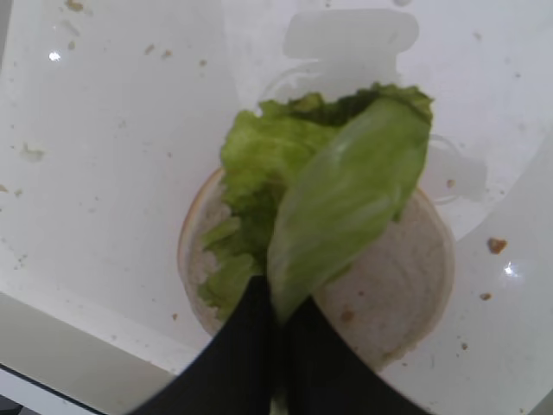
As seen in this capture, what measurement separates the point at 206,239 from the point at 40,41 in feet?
0.290

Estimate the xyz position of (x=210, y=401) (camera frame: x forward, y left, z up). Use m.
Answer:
(0.064, 0.010, -0.031)

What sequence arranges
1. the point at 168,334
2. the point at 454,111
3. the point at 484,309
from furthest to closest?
the point at 168,334, the point at 484,309, the point at 454,111

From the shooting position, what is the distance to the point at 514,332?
0.500 ft

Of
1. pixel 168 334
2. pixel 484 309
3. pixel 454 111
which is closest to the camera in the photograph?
pixel 454 111

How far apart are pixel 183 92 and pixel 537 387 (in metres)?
0.168

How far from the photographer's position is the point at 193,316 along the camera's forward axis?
0.567 feet

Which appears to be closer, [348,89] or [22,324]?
[348,89]

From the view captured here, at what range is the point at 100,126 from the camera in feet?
0.495

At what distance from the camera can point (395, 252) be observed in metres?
0.137

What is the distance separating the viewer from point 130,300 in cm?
17.5

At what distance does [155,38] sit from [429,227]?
10.7cm

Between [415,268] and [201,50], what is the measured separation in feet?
0.325

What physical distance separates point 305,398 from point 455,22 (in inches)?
4.32

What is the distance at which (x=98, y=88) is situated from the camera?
0.147m

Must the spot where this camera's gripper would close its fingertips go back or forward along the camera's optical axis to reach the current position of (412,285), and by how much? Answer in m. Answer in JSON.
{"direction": "forward", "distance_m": 0.021}

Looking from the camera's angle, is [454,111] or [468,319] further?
[468,319]

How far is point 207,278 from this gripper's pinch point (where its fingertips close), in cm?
3.5

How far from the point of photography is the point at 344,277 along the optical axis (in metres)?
0.142

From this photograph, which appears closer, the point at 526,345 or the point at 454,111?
the point at 454,111

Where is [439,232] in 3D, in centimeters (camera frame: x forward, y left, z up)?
(13.7, -5.2, -1.2)

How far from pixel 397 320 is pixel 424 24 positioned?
0.095m

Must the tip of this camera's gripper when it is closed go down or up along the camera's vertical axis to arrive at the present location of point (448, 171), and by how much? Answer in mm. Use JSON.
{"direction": "up", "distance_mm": 40}

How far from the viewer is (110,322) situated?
0.182 m

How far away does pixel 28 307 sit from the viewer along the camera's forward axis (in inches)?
7.29

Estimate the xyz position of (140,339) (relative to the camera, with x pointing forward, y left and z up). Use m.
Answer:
(0.182, 0.059, -0.062)

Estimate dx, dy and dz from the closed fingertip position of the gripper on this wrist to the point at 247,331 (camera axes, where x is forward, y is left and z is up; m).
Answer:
(-0.032, 0.006, 0.005)
